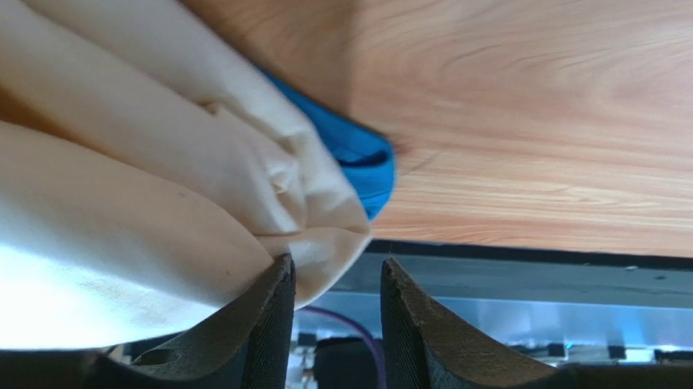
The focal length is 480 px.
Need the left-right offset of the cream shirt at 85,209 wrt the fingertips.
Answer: I'd say 4.7 centimetres left.
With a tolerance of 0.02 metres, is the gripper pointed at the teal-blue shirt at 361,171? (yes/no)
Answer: Yes
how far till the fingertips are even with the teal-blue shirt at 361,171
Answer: Approx. 3.7 centimetres.
